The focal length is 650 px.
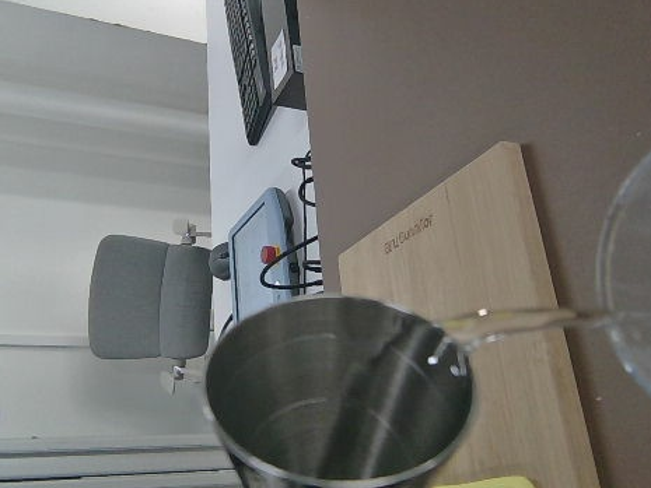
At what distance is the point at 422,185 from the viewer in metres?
0.557

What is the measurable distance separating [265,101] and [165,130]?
153.8cm

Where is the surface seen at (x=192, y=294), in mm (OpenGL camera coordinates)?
(-478, -181, -2322)

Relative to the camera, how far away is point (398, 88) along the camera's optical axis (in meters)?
0.601

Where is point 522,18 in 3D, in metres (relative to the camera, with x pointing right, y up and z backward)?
(0.139, 0.159, -0.464)

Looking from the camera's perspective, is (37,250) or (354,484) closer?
(354,484)

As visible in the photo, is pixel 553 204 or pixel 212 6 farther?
pixel 212 6

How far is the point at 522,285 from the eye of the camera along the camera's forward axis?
42.5 cm

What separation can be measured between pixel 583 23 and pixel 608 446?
255 mm

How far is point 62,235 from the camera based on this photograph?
2.565 meters

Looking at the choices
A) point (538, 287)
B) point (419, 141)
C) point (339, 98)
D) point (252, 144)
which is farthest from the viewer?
point (252, 144)

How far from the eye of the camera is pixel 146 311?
2.310 metres

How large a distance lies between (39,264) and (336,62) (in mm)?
2112

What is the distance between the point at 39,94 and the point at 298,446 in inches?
97.01

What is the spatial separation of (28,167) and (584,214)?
260.5 centimetres

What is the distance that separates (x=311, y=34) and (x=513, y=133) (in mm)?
399

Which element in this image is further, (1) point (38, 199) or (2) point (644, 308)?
(1) point (38, 199)

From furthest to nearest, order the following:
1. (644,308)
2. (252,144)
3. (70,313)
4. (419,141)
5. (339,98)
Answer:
1. (70,313)
2. (252,144)
3. (339,98)
4. (419,141)
5. (644,308)

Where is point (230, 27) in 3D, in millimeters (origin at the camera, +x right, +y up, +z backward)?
(-206, 470, -1386)

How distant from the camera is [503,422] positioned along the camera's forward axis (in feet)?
1.407

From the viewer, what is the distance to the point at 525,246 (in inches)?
16.80

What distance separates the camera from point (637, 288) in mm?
156

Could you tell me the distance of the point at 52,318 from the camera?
2.428 m
